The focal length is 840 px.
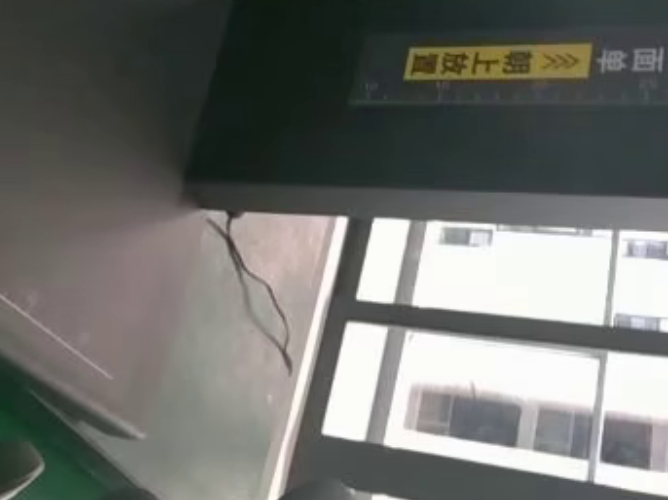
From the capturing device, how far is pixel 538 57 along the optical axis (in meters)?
0.474

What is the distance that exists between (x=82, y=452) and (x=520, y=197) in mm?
289

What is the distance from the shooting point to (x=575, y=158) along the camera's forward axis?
446mm

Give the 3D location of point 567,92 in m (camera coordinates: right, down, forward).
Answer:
(0.112, -0.078, 0.462)

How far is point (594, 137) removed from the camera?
0.448 m

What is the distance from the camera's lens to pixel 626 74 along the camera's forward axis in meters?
0.459

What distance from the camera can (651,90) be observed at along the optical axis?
0.452m

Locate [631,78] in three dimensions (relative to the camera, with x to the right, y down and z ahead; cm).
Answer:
(14.0, -8.3, 45.7)

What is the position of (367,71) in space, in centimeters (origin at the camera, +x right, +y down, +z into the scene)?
(1.5, -10.0, 49.5)

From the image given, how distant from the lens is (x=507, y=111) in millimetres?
465

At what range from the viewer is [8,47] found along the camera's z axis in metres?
0.329

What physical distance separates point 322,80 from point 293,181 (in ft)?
0.214

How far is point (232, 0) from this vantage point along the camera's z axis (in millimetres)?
540

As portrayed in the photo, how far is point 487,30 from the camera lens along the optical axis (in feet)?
1.604
